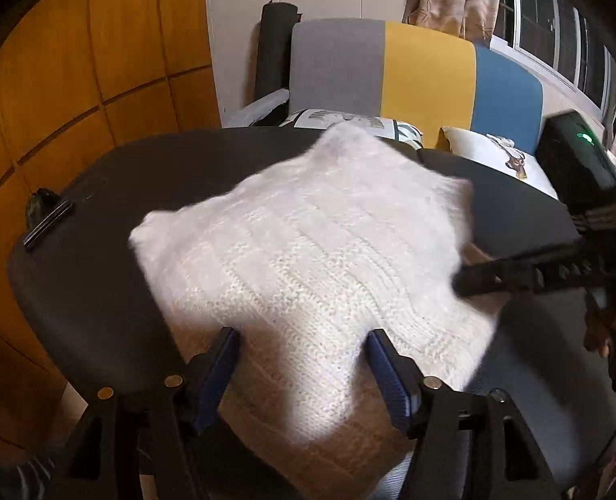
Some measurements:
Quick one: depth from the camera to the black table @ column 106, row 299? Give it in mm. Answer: The camera is 197 millimetres from the black table @ column 106, row 299.
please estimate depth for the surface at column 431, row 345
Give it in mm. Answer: 133 millimetres.
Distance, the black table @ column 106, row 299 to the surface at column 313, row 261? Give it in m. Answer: Close to 0.230 metres.
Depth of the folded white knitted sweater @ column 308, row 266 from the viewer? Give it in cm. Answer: The camera is 13.0 centimetres from the folded white knitted sweater @ column 308, row 266.
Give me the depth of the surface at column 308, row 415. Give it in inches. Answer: It's about 3.7 inches away.
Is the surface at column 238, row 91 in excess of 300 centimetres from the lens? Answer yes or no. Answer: No
